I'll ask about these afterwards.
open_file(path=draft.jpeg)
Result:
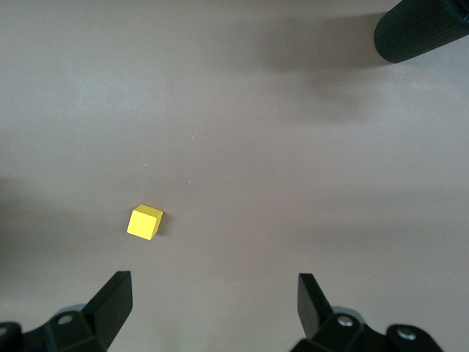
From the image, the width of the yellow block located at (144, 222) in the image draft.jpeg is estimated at 5.8 cm.
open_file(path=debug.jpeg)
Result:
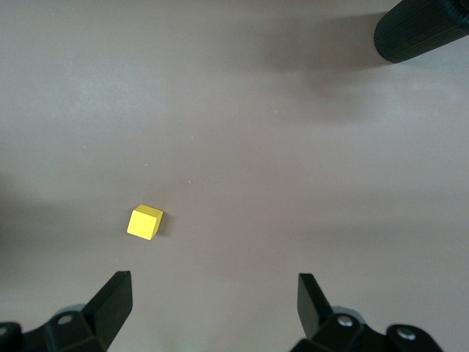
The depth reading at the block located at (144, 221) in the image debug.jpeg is 55.4 cm.
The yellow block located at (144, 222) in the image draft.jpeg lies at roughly 55.4 cm from the camera.
